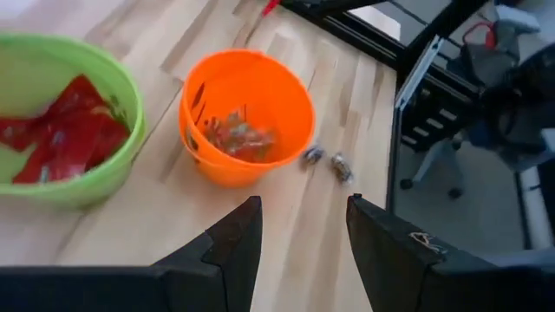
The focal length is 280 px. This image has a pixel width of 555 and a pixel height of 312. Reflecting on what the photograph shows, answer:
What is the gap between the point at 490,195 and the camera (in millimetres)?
1860

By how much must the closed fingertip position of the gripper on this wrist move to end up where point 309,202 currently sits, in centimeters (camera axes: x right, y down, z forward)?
(3.2, 4.4, 29.7)

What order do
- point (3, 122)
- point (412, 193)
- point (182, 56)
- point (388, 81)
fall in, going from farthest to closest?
point (412, 193), point (388, 81), point (182, 56), point (3, 122)

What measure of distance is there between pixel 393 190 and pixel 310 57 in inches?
11.30

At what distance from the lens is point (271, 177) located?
40.2cm

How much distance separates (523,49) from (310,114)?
69.28 inches

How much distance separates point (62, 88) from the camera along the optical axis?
29.3cm

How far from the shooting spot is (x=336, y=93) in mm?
521

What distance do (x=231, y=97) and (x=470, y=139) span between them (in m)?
1.322

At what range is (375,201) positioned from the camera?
45.1 centimetres

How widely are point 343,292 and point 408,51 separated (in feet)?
1.619

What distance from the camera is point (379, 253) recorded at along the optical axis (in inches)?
3.06

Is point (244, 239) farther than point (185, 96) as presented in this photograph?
No

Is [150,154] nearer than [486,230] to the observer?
Yes

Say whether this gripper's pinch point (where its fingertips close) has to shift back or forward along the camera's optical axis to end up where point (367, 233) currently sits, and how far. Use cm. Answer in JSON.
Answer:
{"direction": "back", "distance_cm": 2.4}

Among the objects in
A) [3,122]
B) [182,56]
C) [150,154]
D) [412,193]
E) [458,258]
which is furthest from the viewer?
[412,193]

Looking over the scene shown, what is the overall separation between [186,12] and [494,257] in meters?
1.952

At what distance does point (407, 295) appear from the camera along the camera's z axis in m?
0.065

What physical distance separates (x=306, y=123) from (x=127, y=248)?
0.789 ft

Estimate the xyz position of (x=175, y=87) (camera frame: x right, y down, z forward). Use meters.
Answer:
(-0.151, -0.102, 0.404)

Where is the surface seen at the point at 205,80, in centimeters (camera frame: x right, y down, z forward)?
(-8.6, -9.0, 32.1)

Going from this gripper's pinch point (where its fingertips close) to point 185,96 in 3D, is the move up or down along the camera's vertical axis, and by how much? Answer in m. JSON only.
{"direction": "up", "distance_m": 0.080}

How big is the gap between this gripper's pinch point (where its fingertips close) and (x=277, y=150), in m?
0.253

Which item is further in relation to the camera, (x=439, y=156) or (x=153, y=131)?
(x=439, y=156)

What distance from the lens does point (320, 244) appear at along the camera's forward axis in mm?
386

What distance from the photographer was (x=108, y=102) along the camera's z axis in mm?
310

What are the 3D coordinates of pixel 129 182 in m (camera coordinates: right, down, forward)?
(-0.178, 0.028, 0.330)
